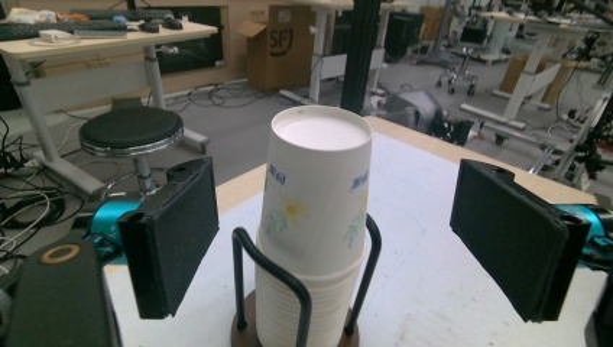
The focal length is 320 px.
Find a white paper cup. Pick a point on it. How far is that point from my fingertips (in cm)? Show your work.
Where the fingertips would meet: at (333, 194), depth ≈ 11.4 cm
White paper cup: at (311, 230), depth ≈ 16.5 cm
Forward = object depth − fingertip depth = 16.5 − 11.4 = 5.1 cm
Right of the fingertips ≈ -0.7 cm
Down from the fingertips ≈ 2.3 cm
Total distance = √(forward² + right² + down²) = √(5.1² + (-0.7)² + 2.3²) = 5.6 cm
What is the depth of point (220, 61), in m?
2.691
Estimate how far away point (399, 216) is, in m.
0.417
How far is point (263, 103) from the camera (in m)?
2.449
